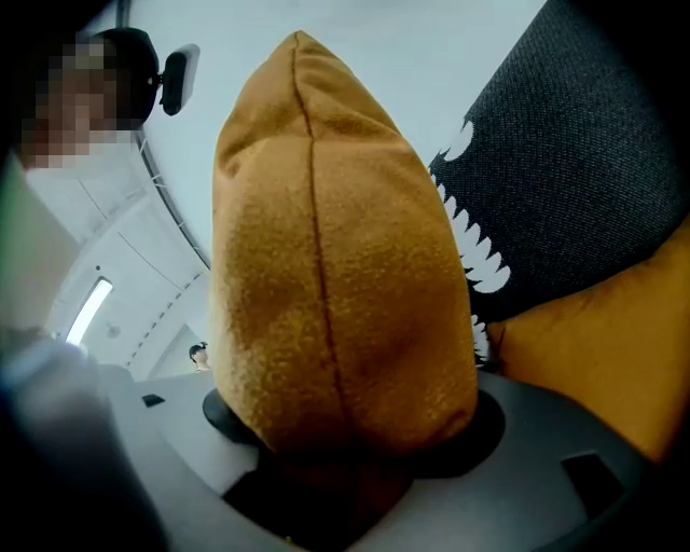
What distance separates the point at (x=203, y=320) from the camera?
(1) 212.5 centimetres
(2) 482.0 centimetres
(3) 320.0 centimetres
(1)
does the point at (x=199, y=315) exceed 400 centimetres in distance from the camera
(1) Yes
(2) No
(2)
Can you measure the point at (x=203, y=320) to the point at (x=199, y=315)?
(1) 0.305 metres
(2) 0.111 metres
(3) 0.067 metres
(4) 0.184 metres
(2)
